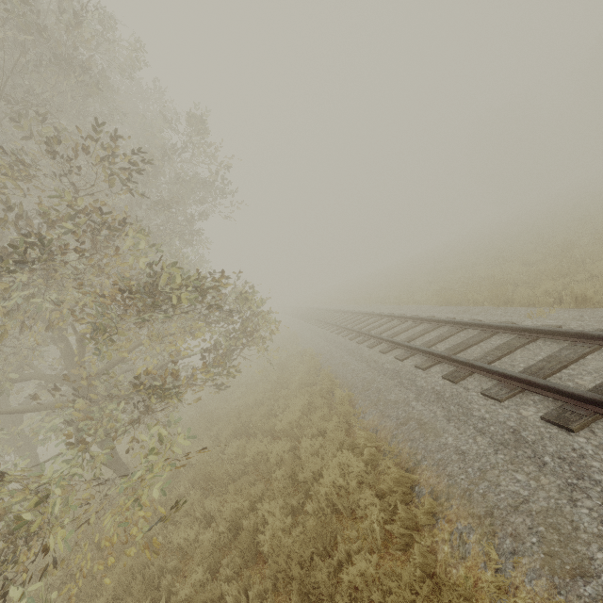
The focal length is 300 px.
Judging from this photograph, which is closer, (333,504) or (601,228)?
(333,504)

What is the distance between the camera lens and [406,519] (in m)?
3.90

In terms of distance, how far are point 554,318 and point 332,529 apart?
21.4 feet

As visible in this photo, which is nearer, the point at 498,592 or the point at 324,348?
the point at 498,592

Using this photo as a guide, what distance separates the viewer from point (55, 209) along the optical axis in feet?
13.9

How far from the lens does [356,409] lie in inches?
263

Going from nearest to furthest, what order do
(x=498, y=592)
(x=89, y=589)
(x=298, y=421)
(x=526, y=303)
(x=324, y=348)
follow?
(x=498, y=592) < (x=89, y=589) < (x=298, y=421) < (x=526, y=303) < (x=324, y=348)

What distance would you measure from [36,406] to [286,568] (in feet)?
23.2

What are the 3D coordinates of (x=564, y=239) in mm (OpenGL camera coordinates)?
(11457, 2685, -13117)

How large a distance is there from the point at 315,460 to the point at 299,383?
480cm

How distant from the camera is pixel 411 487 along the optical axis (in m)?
4.31

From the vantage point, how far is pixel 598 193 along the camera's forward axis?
23328 mm

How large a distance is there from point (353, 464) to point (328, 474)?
464mm

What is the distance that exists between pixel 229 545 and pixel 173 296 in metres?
4.22

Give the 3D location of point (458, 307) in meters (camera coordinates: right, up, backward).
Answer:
(5.63, -0.22, -10.82)

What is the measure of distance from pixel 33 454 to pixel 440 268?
23.7 m

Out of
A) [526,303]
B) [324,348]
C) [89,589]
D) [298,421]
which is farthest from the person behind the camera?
[324,348]

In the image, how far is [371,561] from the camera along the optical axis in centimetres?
375

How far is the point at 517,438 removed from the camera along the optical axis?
3.88m

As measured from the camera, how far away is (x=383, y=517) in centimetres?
398

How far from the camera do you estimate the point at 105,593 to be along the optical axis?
15.4 feet

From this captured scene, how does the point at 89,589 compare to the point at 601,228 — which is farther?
the point at 601,228
